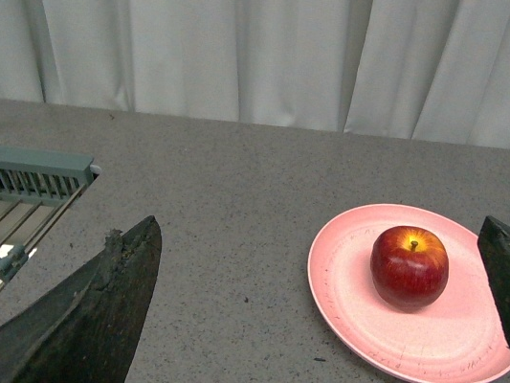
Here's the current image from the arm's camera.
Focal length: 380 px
Ignoring sideways offset, the apple is ahead of the fingertips along the gripper's pointing direction by seven inches.
With the gripper as reference, the apple sits to the right.
The fingertips will meet the plate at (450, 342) after a gripper-frame move of six inches to the right, eleven inches down and six inches forward.
Per the wrist feed, pointing the jaws at the apple needs a move down.
